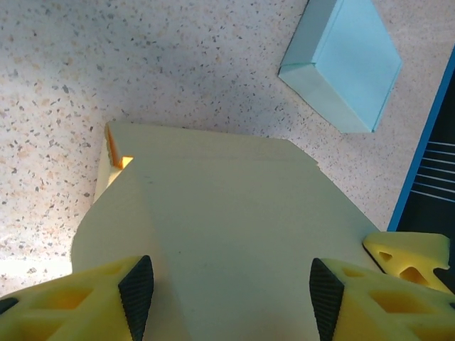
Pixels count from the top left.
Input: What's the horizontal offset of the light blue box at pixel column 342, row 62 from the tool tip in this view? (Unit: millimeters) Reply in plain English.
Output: The left/right displacement of the light blue box relative to the tool tip is 109 millimetres right.
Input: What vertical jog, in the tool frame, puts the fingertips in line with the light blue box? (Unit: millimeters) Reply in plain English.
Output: In the gripper frame, the vertical correction needed to align with the light blue box is 44 millimetres up.
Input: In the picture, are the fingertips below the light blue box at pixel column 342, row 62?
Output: Yes.
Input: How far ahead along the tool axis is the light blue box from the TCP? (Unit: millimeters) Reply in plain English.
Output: The along-axis distance from the fingertips to the light blue box works out to 229 millimetres.
